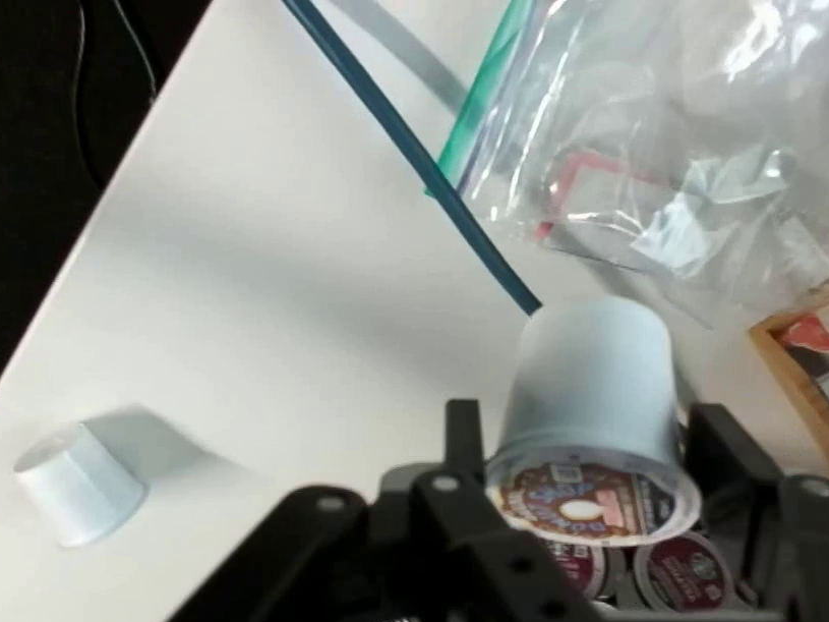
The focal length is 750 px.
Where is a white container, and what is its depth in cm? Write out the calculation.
Pixel: (86, 495)
Endpoints: (51, 436), (112, 530)
Apparent size = sqrt((112 - 51)^2 + (530 - 436)^2) = 112 px
Actual size: about 5.6 cm
Distance = focal length * actual size / apparent size = 750 * 5.6 / 112 = 37.5 cm
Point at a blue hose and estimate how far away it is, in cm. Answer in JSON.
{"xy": [389, 113], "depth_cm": 28.3}
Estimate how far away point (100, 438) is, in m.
0.38
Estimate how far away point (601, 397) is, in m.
0.16
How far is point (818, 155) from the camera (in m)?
0.34
